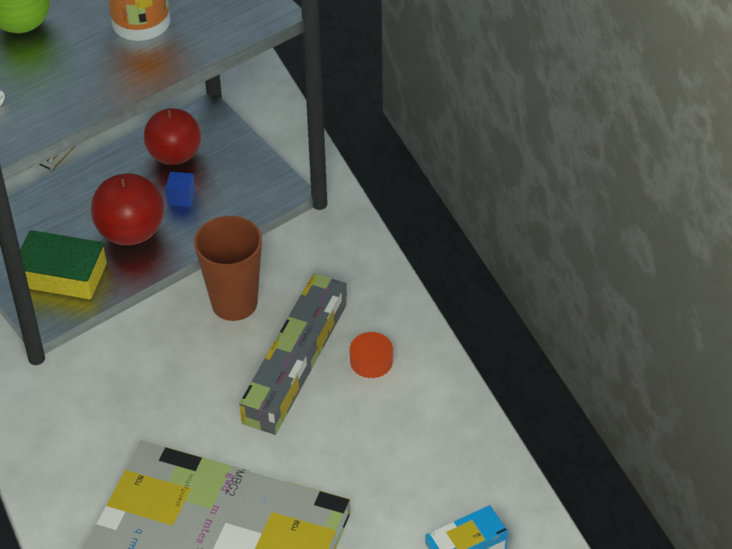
Input: quick q: the block @ (x=180, y=189) under 1.2 m from the cam?
Output: no
Input: Please verify whether the lens is less than 5 m from the box @ (x=293, y=354).
Output: yes
Input: Estimate the distance between the camera and the cup @ (x=230, y=264). Roughly is fine.
Output: around 2.0 m
Input: For this image, determine the depth of the surface at (x=50, y=237). Roughly is fine.
Output: around 2.1 m
Input: Along the camera's depth axis, how much farther is the surface at (x=550, y=163) than the sponge @ (x=62, y=264)? Roughly is fine.
Output: around 0.5 m
Input: More than 4.2 m between the camera and the surface at (x=481, y=531)?
Output: no
